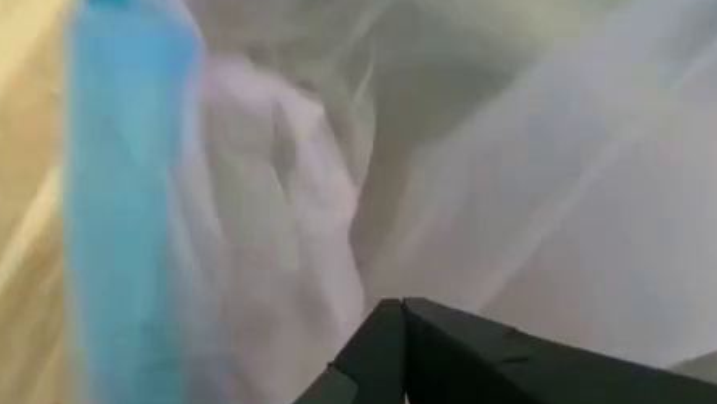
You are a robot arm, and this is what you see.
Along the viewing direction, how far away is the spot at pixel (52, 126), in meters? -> It's 0.321 m away.
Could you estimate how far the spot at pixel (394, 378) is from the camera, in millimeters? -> That's 71 mm.
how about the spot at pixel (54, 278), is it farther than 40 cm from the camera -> no
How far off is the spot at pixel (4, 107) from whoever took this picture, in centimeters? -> The depth is 31.1 cm.
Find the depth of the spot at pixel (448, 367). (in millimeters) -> Close to 72 mm.
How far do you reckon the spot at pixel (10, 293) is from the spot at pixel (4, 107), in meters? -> It comes to 0.114 m.
